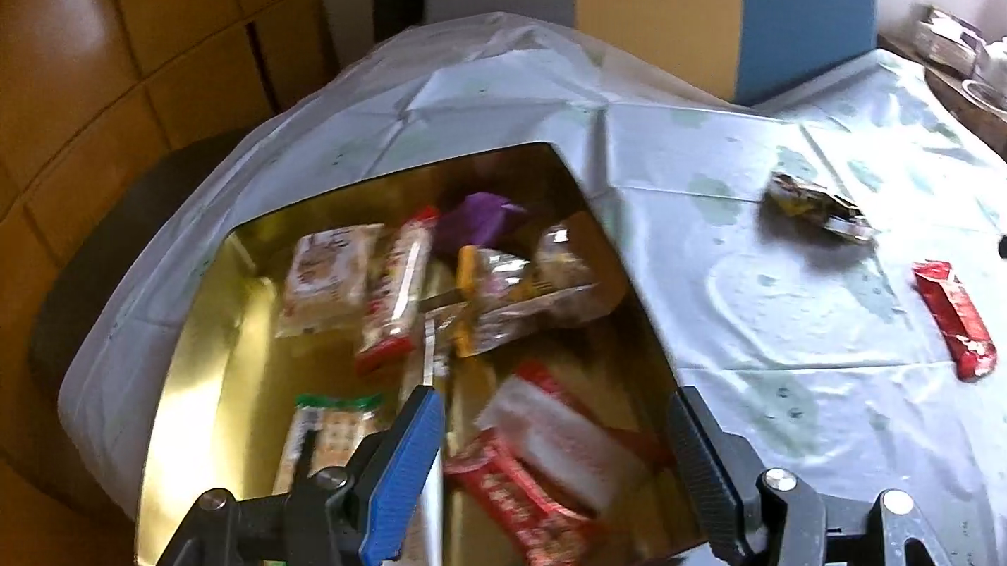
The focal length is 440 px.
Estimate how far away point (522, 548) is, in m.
0.151
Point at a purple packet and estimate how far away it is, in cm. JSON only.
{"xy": [484, 218], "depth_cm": 27.4}
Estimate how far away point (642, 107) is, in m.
0.448
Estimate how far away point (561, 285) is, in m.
0.219
